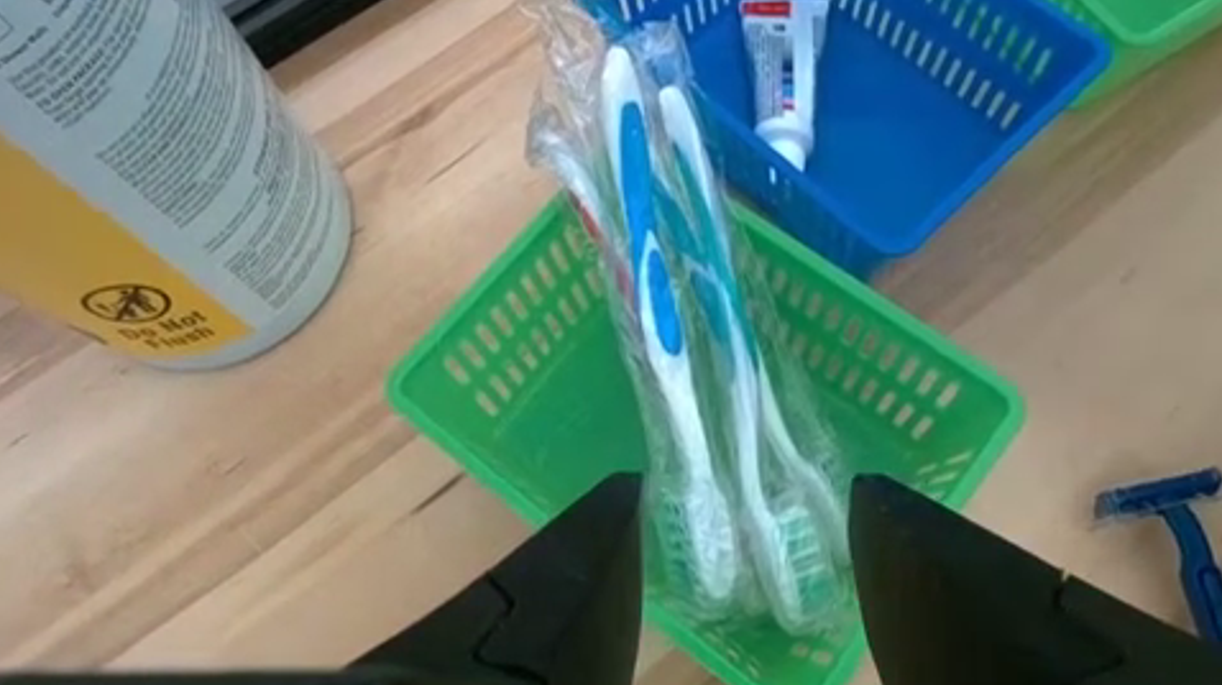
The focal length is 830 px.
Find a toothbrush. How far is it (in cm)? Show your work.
Location: (711, 555)
Endpoints: (603, 78), (717, 605)
Size in the image = sqrt((717 - 603)^2 + (605 - 78)^2) = 539 px
Physical size: about 15.1 cm
Depth = focal length * physical size / size in the image = 830 * 15.1 / 539 = 23.3 cm
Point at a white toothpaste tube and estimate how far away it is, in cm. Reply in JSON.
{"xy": [786, 21], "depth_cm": 33.8}
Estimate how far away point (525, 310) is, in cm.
27.1
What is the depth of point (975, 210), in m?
0.317
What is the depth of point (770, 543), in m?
0.236
